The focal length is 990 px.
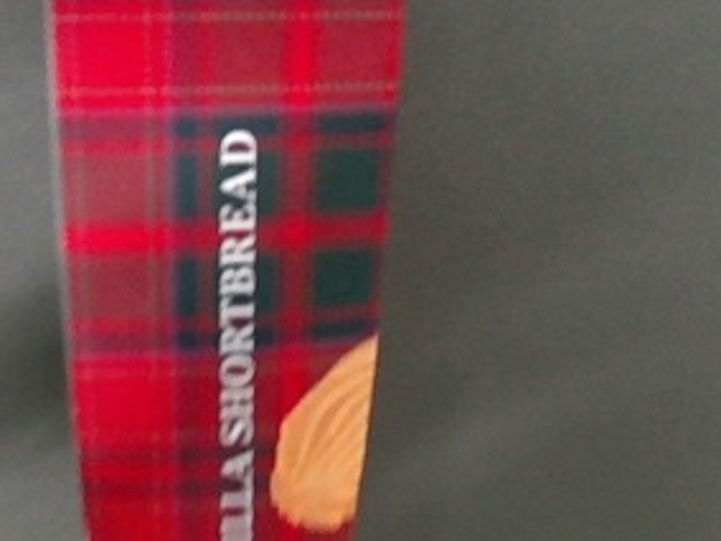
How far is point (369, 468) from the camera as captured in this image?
0.851 feet

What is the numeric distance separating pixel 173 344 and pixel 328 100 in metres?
0.036

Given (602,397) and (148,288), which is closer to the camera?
(148,288)

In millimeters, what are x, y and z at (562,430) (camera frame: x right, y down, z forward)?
(52, 42, 271)

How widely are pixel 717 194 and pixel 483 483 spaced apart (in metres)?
0.094

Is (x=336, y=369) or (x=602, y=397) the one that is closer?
(x=336, y=369)

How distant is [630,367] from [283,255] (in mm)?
168

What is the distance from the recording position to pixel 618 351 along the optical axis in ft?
0.876

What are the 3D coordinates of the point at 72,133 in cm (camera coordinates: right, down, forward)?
(-3.5, -1.7, 11.7)

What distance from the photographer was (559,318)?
0.848 ft

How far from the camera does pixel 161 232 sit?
119 millimetres

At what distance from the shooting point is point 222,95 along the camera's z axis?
0.380 feet

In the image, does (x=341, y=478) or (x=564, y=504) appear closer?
(x=341, y=478)

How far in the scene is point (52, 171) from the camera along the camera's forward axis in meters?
0.209

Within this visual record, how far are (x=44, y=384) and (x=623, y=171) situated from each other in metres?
0.148

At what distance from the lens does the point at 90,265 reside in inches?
4.75

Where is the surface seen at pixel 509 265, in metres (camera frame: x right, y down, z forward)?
(0.035, -0.001, 0.249)

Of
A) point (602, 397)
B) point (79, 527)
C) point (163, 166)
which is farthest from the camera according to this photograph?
point (602, 397)

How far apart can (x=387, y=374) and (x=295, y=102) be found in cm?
14.0

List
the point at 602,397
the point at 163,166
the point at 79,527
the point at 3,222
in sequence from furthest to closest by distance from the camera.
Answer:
the point at 602,397
the point at 79,527
the point at 3,222
the point at 163,166

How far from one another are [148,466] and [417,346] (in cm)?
12.9

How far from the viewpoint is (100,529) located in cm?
13.1

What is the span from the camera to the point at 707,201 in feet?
0.847
